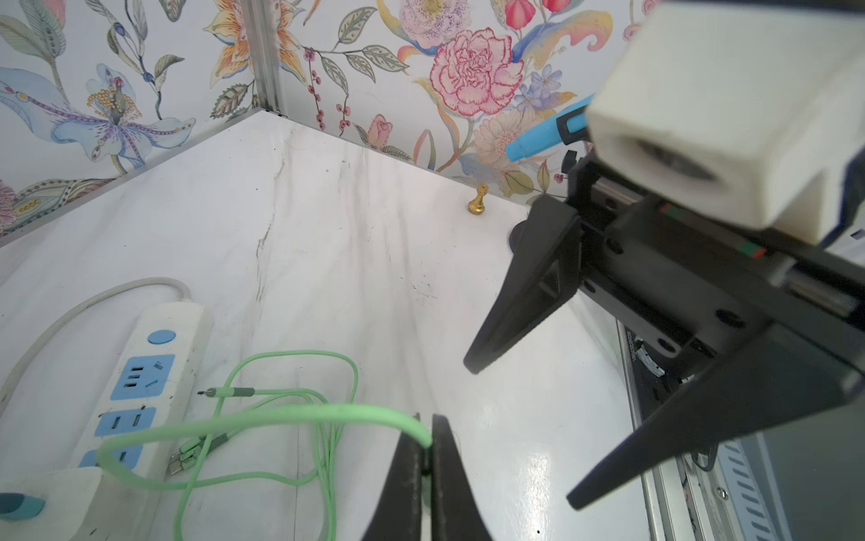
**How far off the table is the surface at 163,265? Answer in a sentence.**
Its height is 0.000 metres.

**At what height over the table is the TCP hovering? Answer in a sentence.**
The drop is 0.207 metres.

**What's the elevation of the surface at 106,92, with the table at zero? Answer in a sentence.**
It's 0.080 metres up.

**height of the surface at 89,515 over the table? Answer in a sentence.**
It's 0.077 metres up.

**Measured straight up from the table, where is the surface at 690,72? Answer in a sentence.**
Its height is 0.301 metres.

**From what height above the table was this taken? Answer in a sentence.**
The camera is at 0.309 metres.

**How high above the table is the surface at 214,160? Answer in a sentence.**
Its height is 0.000 metres.

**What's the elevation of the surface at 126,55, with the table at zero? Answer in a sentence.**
It's 0.113 metres up.

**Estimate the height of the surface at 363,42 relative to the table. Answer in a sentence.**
Its height is 0.142 metres.

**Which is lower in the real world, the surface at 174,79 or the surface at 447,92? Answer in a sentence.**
It's the surface at 174,79.

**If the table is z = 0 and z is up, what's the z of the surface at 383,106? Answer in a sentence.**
It's 0.049 metres up.

